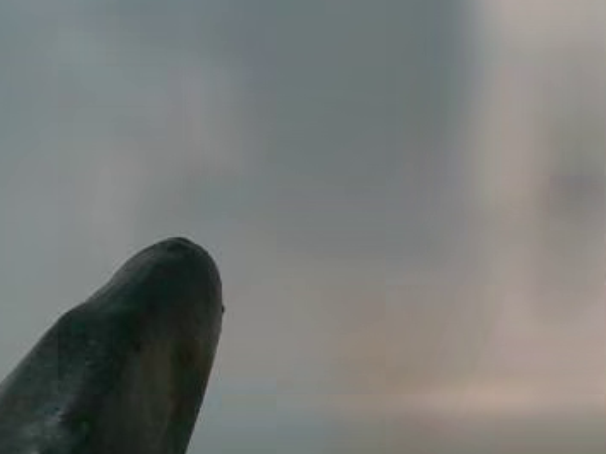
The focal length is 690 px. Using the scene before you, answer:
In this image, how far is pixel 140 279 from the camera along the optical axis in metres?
0.085

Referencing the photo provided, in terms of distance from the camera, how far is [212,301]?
3.90 inches

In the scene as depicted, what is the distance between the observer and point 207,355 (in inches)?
3.74

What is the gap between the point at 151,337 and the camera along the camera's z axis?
0.076m

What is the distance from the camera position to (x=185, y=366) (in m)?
0.085

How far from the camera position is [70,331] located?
0.238ft

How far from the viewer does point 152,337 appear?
3.01 inches

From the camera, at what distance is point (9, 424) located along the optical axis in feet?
0.202
